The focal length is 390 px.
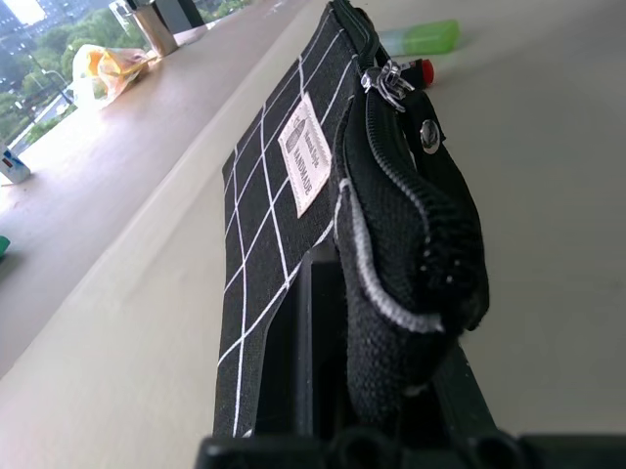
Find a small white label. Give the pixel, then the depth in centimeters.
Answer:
(304, 152), 14.8 centimeters

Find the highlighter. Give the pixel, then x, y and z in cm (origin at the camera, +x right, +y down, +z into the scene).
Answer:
(421, 37), at (7.4, -13.8, 26.3)

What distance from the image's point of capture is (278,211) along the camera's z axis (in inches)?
5.96

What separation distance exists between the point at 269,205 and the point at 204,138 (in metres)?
0.183

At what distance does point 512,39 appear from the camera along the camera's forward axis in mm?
245

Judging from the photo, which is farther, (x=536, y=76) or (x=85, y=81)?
(x=85, y=81)

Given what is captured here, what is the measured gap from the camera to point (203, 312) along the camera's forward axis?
6.76 inches

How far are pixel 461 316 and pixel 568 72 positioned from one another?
0.686 ft

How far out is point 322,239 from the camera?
11.2 cm

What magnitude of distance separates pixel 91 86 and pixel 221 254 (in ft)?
1.557

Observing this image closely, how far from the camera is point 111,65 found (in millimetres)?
540

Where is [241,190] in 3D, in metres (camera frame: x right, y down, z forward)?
(-0.038, -0.024, 0.200)

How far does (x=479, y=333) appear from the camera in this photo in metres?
0.120

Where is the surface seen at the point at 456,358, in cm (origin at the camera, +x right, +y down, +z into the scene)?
(2.5, 2.2, 6.8)

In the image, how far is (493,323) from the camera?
0.395 ft

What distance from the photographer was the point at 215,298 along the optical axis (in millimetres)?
175

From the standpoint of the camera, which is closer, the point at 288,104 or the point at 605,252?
the point at 605,252

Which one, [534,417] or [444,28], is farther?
[444,28]
